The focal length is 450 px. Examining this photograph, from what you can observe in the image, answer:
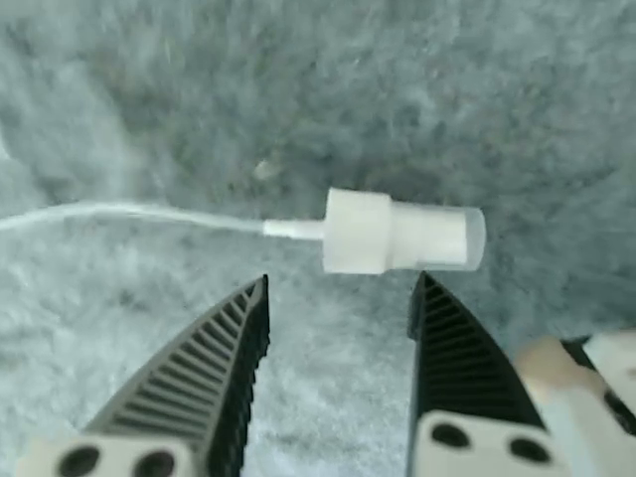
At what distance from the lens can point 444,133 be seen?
127 millimetres

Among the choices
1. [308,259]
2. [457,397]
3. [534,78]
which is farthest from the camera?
[308,259]

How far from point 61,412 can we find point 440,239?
0.165m

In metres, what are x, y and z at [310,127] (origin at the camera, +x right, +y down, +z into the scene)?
(-0.002, -0.034, 0.131)

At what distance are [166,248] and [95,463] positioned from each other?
0.089m

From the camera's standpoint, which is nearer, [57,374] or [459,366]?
[459,366]

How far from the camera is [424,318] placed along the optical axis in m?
0.112

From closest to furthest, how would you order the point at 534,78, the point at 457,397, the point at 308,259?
the point at 457,397, the point at 534,78, the point at 308,259

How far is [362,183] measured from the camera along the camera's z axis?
13.4 centimetres

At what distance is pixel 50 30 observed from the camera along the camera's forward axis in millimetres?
130

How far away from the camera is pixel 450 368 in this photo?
9.5cm

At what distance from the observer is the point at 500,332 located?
14.7 cm

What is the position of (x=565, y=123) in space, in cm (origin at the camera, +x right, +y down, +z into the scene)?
(6.8, -3.3, 12.3)

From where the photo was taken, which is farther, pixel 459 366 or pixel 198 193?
pixel 198 193

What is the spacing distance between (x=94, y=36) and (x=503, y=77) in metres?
0.115

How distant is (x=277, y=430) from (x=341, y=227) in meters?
0.091

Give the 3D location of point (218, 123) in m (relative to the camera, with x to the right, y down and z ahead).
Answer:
(-0.030, -0.036, 0.134)

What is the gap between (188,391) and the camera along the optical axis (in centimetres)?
8.9

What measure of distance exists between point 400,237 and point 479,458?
0.071 meters

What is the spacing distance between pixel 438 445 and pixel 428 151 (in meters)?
0.083

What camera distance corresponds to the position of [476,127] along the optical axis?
0.125 meters

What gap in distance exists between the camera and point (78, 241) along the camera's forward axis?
0.506 ft

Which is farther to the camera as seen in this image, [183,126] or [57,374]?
[57,374]
